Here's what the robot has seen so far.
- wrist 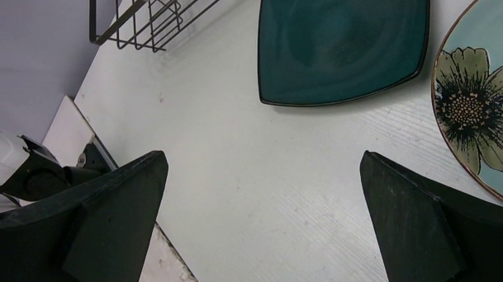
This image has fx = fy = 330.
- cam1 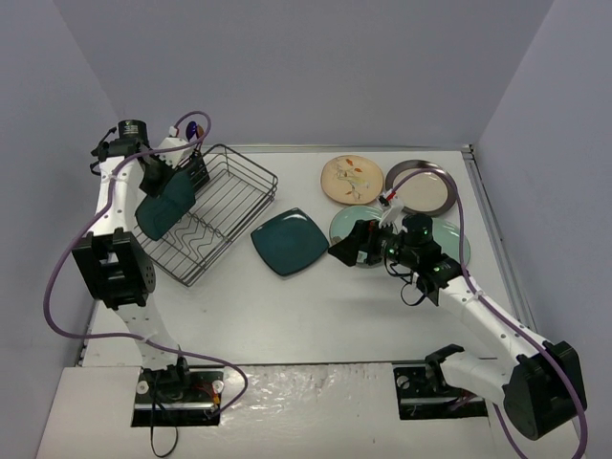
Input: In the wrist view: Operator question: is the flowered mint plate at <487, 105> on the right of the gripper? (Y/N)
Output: Y
